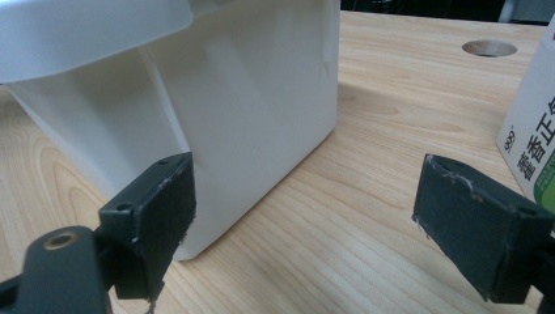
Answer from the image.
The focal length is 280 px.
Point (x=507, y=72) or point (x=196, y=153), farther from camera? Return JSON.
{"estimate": "point (x=507, y=72)"}
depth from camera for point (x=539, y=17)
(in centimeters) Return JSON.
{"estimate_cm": 120.3}
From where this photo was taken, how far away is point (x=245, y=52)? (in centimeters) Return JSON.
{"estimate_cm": 12.3}
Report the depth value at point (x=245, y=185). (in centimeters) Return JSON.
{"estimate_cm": 16.2}
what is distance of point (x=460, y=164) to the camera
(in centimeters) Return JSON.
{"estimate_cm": 8.4}
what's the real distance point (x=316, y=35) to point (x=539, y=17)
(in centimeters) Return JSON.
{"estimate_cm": 160.6}
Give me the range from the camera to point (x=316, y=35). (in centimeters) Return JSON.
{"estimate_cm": 15.6}
